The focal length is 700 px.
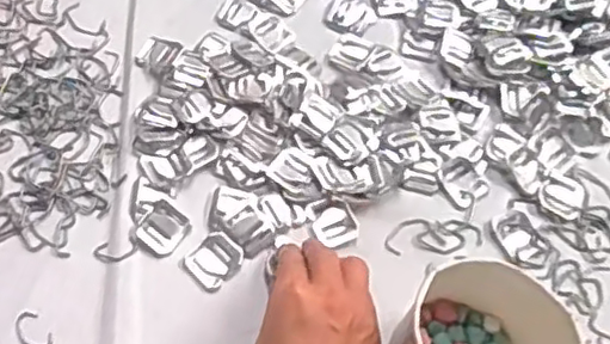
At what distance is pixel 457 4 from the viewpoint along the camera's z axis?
634 millimetres

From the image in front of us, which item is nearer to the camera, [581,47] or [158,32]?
[158,32]

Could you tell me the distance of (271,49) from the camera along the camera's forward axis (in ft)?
1.906

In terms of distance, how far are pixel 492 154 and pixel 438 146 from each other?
40 millimetres

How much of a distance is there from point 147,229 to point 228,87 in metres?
0.132

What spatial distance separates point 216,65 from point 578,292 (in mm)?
304

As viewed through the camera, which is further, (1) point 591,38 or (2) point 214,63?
(1) point 591,38

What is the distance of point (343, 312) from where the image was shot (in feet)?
1.363

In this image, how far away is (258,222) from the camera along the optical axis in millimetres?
500

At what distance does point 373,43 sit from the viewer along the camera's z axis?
60.7 centimetres

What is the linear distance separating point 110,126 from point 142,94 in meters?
0.038

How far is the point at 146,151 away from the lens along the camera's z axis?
0.508 m

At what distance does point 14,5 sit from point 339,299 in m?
0.361

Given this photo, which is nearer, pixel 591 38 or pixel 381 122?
pixel 381 122

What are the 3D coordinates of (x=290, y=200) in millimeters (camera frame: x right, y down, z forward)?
(-12, 20, 516)

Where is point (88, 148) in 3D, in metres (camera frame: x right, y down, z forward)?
(-0.160, -0.017, 0.503)

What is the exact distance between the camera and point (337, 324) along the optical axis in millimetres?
411

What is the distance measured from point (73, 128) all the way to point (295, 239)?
18.3 cm

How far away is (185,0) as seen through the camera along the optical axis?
0.592 metres

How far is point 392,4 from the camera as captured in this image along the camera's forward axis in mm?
633

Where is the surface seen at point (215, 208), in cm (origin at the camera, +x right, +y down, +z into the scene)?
(-6.4, 2.6, 50.0)
